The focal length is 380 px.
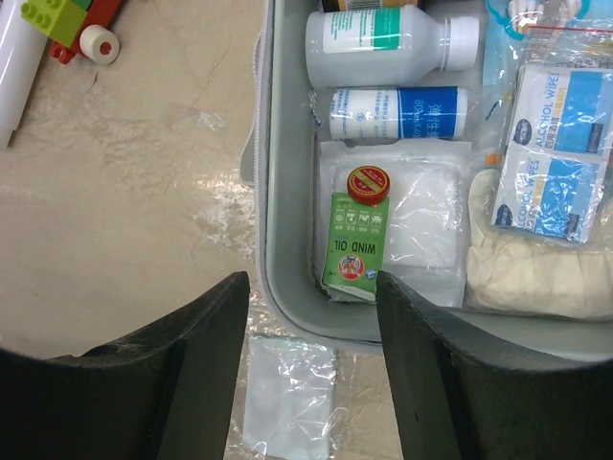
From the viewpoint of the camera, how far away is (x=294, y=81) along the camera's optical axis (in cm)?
21.7

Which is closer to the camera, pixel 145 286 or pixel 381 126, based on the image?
pixel 381 126

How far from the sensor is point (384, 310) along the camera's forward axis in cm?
13.1

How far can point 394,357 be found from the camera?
0.379 ft

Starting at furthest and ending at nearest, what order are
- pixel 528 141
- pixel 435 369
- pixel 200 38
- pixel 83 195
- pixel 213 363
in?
pixel 83 195, pixel 200 38, pixel 528 141, pixel 213 363, pixel 435 369

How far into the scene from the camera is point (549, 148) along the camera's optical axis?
0.678 ft

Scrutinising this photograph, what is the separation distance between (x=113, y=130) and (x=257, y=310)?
0.195 m

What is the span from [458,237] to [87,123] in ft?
1.031

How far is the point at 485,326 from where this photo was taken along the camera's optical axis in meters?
0.215

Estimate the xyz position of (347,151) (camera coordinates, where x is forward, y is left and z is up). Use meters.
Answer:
(0.248, -0.022, 0.055)

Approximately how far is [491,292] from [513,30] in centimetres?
15.9

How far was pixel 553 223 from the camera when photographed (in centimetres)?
20.9

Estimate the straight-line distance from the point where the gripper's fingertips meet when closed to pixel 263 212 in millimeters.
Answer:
63

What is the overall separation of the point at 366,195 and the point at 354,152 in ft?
0.130

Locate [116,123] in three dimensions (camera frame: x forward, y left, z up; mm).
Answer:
(315, 167, 95)

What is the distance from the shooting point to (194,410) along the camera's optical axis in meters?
0.085

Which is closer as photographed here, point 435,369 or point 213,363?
point 435,369

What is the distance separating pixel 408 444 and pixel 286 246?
133 mm

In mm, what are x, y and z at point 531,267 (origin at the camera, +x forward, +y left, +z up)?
(221, -129, -19)

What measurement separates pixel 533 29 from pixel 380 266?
167 mm

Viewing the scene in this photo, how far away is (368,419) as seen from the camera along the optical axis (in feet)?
0.875

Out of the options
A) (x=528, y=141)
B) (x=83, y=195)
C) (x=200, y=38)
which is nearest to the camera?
(x=528, y=141)

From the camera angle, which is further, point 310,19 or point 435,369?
point 310,19

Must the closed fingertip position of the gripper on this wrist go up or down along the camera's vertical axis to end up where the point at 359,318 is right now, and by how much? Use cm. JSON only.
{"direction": "down", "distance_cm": 2.9}

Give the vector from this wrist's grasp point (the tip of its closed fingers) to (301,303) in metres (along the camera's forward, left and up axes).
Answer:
(0.063, 0.006, -0.020)

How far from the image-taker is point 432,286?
236 mm

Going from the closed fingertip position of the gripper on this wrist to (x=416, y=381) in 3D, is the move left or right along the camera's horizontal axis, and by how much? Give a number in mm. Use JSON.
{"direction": "right", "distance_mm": 26}
